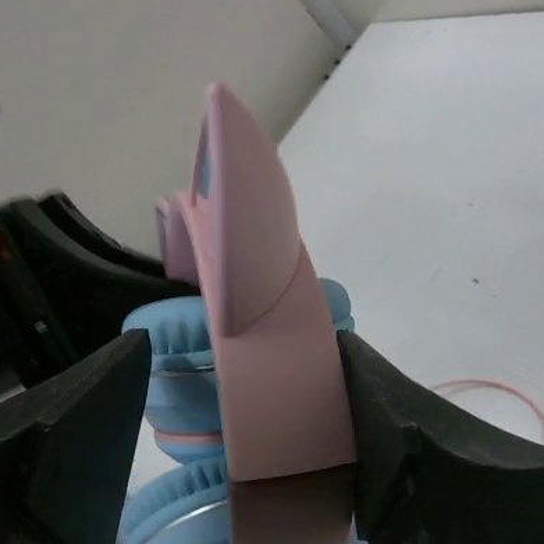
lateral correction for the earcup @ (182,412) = Left
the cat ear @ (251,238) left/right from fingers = 0.3 centimeters right
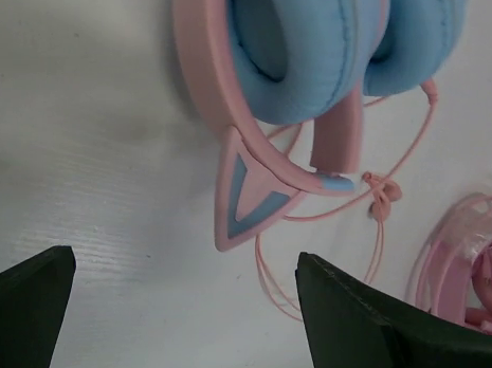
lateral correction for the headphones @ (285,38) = Right
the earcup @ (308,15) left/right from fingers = 4.3 centimeters right
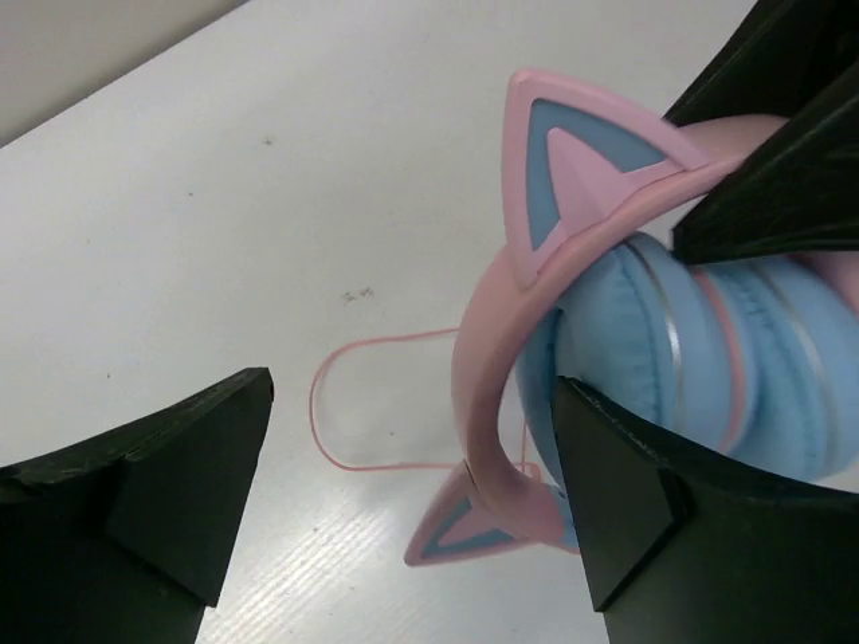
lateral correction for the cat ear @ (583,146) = Right
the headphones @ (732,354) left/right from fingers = 8.2 centimeters right
